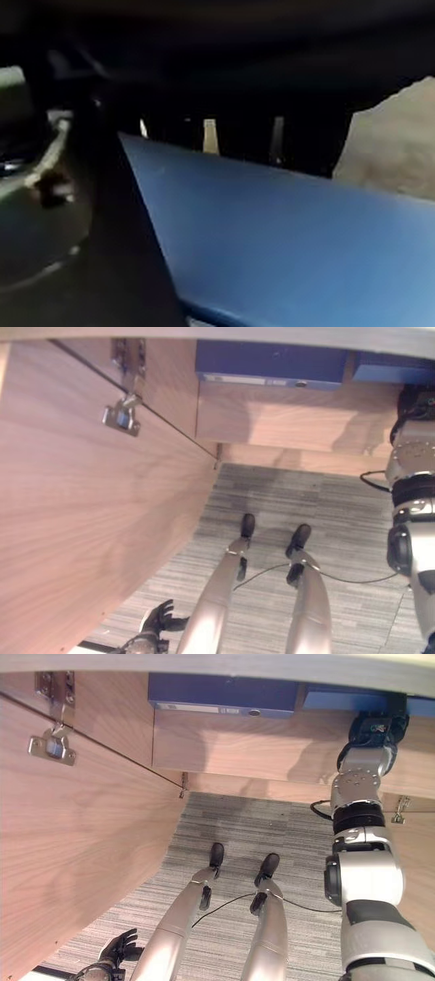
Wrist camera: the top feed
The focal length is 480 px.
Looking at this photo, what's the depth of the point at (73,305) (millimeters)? 60 millimeters.
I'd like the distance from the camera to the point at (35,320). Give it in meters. 0.058 meters.
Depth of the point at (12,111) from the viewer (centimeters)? 5.8 centimeters.
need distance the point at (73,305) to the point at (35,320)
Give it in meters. 0.005 meters.
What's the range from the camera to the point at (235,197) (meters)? 0.095 meters.
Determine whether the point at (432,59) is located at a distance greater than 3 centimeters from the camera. Yep.
